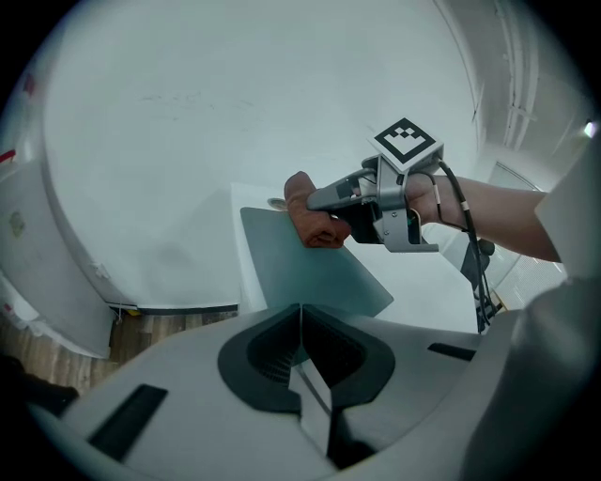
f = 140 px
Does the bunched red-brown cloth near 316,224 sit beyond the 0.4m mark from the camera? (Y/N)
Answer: N
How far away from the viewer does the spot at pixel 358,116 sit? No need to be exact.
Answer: Approx. 0.37m
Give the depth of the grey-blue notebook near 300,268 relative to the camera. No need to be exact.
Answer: Approx. 0.16m
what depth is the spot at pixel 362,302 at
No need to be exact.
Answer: Approx. 0.15m
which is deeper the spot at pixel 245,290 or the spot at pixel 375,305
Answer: The spot at pixel 375,305
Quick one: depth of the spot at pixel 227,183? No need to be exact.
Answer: Approx. 0.36m
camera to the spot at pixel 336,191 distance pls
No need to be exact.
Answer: Approx. 0.17m
